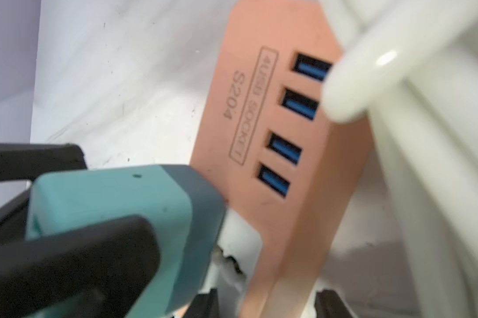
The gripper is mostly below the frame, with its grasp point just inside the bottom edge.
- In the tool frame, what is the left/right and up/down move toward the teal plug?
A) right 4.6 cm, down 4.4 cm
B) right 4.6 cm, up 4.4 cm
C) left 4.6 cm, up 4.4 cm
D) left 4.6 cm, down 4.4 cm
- C
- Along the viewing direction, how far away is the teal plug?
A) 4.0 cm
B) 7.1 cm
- B
